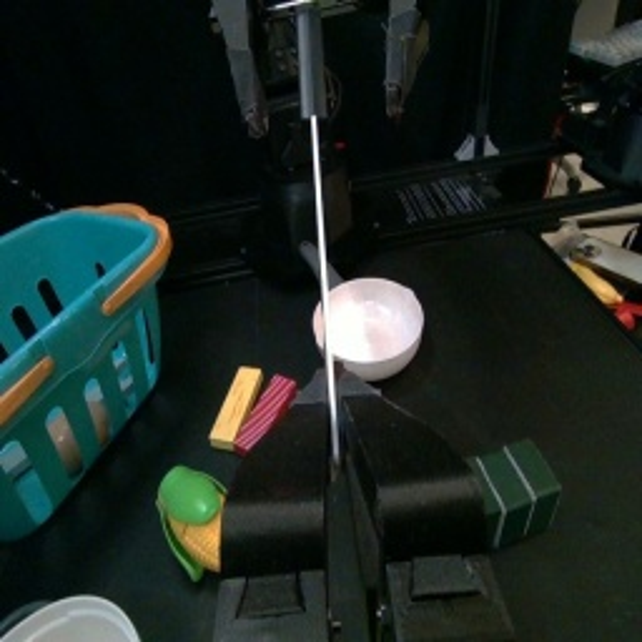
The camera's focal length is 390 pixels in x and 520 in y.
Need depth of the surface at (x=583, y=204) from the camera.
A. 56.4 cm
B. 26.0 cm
A
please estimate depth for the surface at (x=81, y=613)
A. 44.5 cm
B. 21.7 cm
B
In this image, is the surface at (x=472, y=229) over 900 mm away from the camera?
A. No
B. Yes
A
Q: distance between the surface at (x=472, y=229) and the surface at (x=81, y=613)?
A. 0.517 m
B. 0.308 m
A
